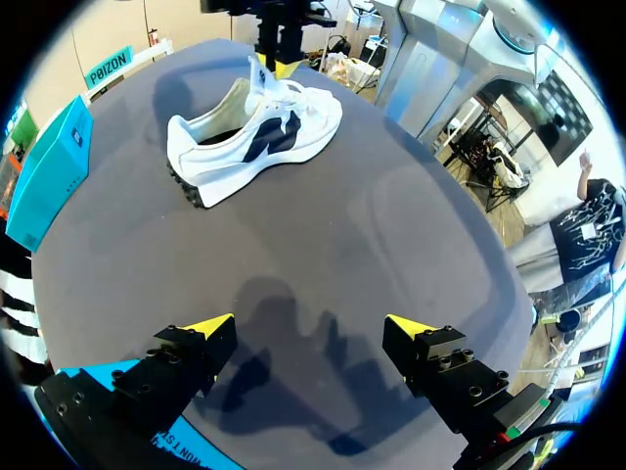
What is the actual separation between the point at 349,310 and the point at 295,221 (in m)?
0.131

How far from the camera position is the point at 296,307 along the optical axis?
0.229 m

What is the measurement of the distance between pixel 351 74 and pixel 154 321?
2.511 m

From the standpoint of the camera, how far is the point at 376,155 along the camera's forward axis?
33.9cm

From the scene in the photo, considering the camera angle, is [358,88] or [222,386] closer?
[222,386]

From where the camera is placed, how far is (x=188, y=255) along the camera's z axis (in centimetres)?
22.8

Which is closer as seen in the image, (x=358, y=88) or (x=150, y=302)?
(x=150, y=302)

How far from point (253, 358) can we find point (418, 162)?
0.433 m

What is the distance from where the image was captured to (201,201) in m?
0.242

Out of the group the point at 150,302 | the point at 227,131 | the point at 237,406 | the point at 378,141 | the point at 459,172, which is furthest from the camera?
the point at 459,172

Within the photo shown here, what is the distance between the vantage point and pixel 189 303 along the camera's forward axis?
8.20 inches

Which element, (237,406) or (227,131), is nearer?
(237,406)

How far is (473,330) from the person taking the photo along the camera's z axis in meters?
0.249

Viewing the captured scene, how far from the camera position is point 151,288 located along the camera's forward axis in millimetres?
203

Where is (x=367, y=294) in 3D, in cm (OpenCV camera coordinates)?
(7.0, 6.8, 24.7)

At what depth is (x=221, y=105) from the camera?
0.678ft

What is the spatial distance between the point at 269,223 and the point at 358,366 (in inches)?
8.34

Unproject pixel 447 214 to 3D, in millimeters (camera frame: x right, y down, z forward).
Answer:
(251, -46, 320)

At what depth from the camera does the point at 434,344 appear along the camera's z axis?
6.2 cm

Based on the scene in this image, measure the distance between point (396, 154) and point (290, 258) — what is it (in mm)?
285

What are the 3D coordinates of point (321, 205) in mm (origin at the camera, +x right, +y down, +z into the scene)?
(14, -48, 281)

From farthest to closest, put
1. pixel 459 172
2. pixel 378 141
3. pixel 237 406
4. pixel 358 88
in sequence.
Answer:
pixel 358 88 > pixel 459 172 > pixel 378 141 > pixel 237 406

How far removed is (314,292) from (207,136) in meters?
0.249
